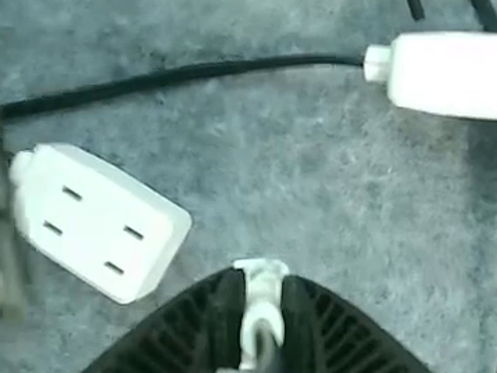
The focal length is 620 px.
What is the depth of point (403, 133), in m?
0.186
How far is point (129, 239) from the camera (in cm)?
17.8
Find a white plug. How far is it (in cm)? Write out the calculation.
Position in the image: (95, 221)
Endpoints: (11, 169), (167, 266)
Span in pixels = sqrt((167 - 11)^2 + (266 - 169)^2) = 184 px
Physical span: about 5.5 cm
Depth = focal length * physical span / span in pixels = 620 * 5.5 / 184 = 18.5 cm
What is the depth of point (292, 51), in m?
0.189
